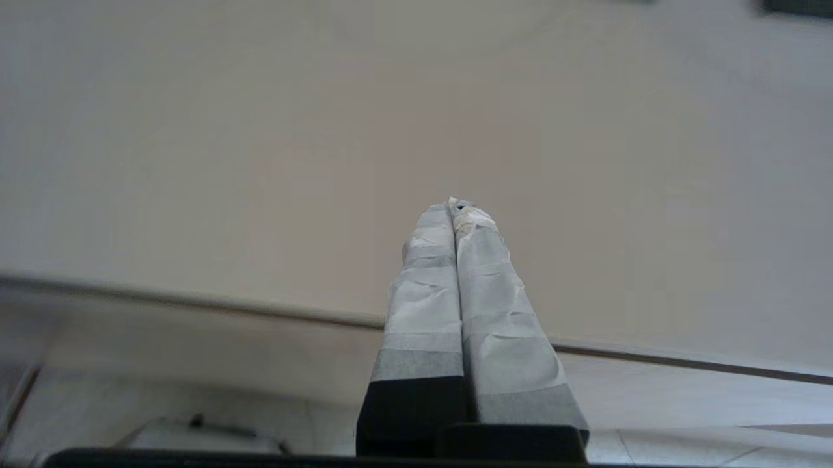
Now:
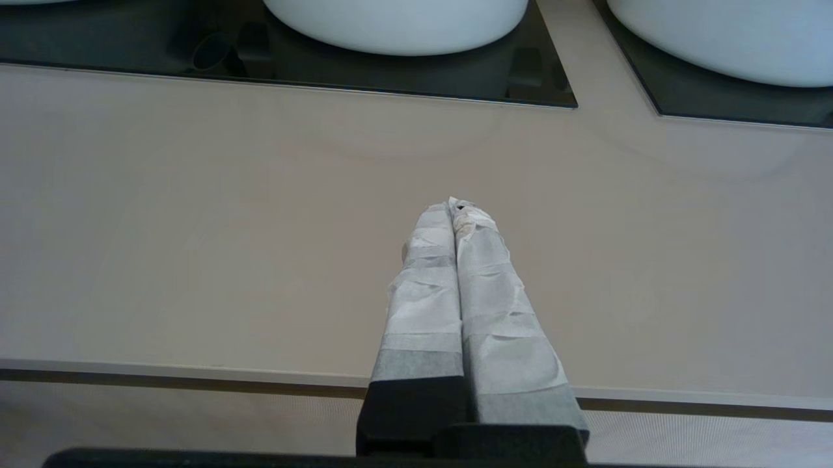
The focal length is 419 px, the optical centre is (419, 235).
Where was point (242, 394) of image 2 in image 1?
[251, 323]
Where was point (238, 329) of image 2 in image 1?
[245, 254]
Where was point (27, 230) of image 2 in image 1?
[10, 128]
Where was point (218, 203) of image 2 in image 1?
[220, 105]
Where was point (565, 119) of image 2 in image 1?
[637, 15]
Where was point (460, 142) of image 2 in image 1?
[505, 40]
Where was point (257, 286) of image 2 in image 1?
[265, 207]
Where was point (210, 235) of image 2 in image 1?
[212, 144]
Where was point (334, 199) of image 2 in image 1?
[353, 106]
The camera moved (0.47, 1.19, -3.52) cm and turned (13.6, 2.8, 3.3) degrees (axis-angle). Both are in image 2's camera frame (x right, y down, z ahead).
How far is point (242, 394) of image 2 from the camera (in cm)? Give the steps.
Match in image 1: (251, 323)
Lens distortion: small
Corrected for the turn = (251, 323) rotated by (-13.6, -2.8, -3.3) degrees = (220, 450)
Parallax in y = 450 - 394 = 56 px
Pixels from centre = 450 - 235 = 215 px
Depth = (focal length * move down - pixels from centre * move ahead) / parallax = (419 * 1.19 - 215 * (-3.52)) / 56 = (498.61 - (-756.8)) / 56 = 1255.41 / 56 = 22.4 cm
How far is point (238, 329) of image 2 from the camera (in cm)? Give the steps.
Match in image 1: (245, 254)
Lens distortion: small
Corrected for the turn = (245, 254) rotated by (-13.6, -2.8, -3.3) degrees = (217, 370)
Parallax in y = 370 - 329 = 41 px
Pixels from centre = 370 - 235 = 135 px
Depth = (focal length * move down - pixels from centre * move ahead) / parallax = (419 * 1.19 - 135 * (-3.52)) / 41 = (498.61 - (-475.2)) / 41 = 973.81 / 41 = 23.8 cm
